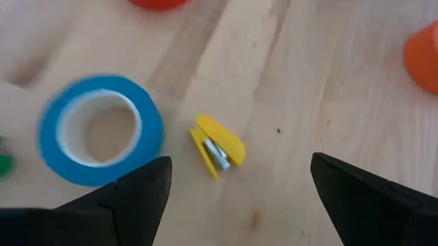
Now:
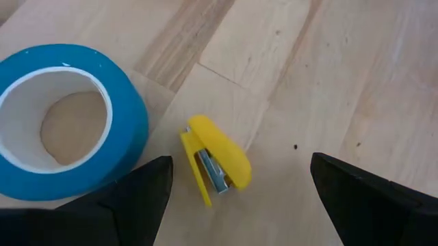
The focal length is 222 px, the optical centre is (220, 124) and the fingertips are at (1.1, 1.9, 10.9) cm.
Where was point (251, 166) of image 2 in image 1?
[246, 148]
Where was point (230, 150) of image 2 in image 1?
[229, 139]
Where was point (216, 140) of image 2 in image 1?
[217, 132]
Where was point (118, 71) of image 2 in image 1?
[142, 91]
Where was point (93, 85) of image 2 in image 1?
[125, 103]
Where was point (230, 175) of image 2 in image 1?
[230, 155]
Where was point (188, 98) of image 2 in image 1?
[192, 103]
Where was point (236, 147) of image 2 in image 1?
[233, 136]
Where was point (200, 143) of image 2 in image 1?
[206, 135]
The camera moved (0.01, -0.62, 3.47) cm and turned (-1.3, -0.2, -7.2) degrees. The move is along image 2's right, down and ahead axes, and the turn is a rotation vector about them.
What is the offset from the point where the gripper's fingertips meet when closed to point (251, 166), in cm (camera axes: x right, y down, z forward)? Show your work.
Match in image 1: (246, 148)
Lens distortion: small
Corrected for the turn = (246, 148) rotated by (1.3, 0.2, 7.2) degrees = (244, 146)
Parallax in y = 146 − 166 = -20 px
Pixels from centre = 146 − 124 = 22 px
Depth = (focal length × move down − pixels from centre × move ahead) / parallax = (222 × (-0.62) − 22 × 3.47) / (-20) = (-137.64 − 76.34) / (-20) = -213.98 / (-20) = 10.7 cm
Right of the camera = (x − centre x) × depth / focal length = (251 − 220) × 10.7 / 222 = 1.5 cm
Down from the camera = (y − centre y) × depth / focal length = (166 − 124) × 10.7 / 222 = 2.0 cm
Offset = (right, down, depth) − fingertips = (1.5, 2.0, 10.7) − (1.1, 1.9, 10.9) = (0.4, 0.1, -0.2) cm
If I closed now, would that point be between the fingertips? yes
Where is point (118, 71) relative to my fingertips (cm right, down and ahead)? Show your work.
Match in image 1: (142, 91)
Lens distortion: small
Corrected for the turn = (142, 91) rotated by (1.3, 0.2, 7.2) degrees = (148, 76)
Parallax in x = 148 − 118 = 30 px
Pixels from centre = 148 − 220 = -72 px
Depth = (focal length × move right − pixels from centre × move ahead) / parallax = (222 × 0.01 − (-72) × 3.47) / 30 = (2.22 − (-249.84)) / 30 = 252.06 / 30 = 8.4 cm
Right of the camera = (x − centre x) × depth / focal length = (118 − 220) × 8.4 / 222 = -3.9 cm
Down from the camera = (y − centre y) × depth / focal length = (71 − 124) × 8.4 / 222 = -2.0 cm
Offset = (right, down, depth) − fingertips = (-3.9, -2.0, 8.4) − (1.1, 1.9, 10.9) = (-5.0, -3.9, -2.5) cm
If I closed now, would that point be between the fingertips? no
